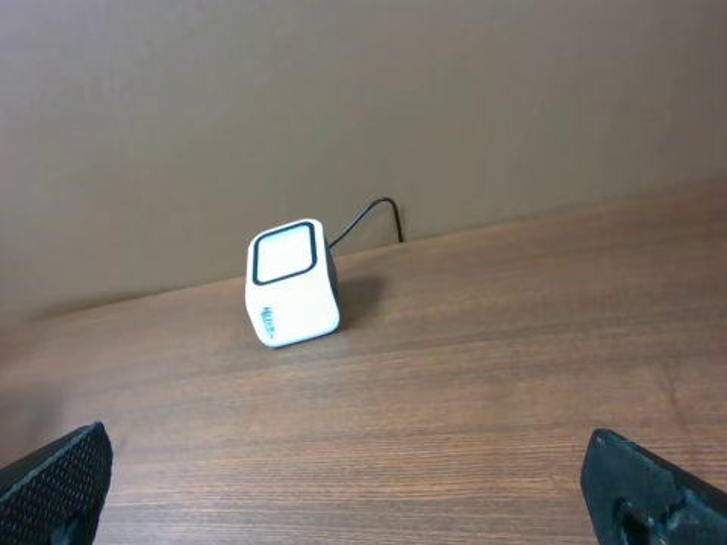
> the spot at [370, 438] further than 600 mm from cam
no
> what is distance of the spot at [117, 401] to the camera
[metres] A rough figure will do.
0.51 m
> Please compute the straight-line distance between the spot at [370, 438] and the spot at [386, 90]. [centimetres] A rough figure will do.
38 cm
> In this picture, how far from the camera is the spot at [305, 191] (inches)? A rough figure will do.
25 in
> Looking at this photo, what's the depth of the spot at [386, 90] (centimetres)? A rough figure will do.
55 cm
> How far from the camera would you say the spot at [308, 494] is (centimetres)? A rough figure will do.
33 cm
